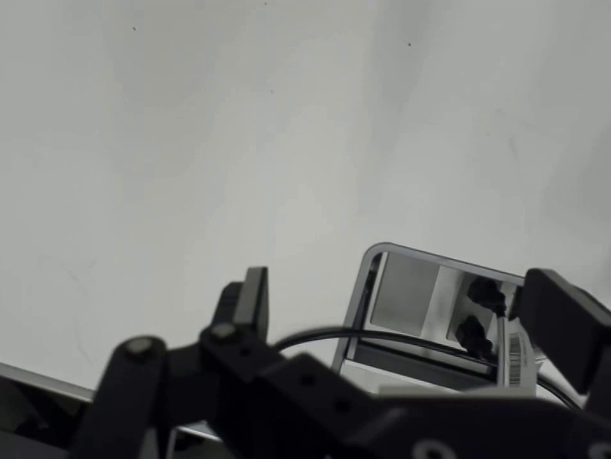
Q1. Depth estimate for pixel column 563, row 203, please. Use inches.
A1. 13.0 inches

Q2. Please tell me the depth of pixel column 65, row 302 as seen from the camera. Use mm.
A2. 465 millimeters

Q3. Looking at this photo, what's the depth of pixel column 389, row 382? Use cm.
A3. 41.2 centimeters

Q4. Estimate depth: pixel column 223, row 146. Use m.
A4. 0.358 meters

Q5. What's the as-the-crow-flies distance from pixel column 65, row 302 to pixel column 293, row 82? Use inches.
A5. 12.6 inches

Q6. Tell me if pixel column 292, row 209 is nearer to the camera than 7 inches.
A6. nope

